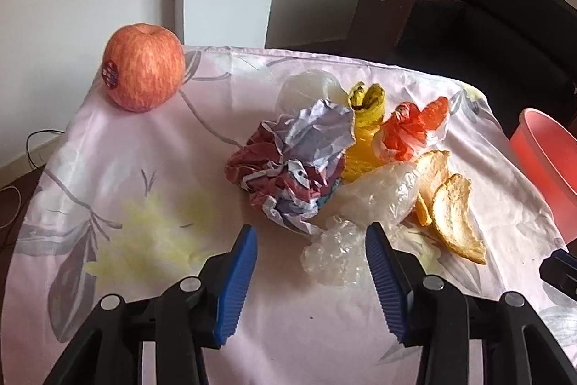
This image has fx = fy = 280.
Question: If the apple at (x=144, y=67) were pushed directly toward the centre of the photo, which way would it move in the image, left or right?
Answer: Right.

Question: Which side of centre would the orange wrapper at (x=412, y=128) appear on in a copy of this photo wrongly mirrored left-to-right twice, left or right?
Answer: Right.

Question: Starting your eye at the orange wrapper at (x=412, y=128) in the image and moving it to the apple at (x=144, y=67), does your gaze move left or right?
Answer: Left.

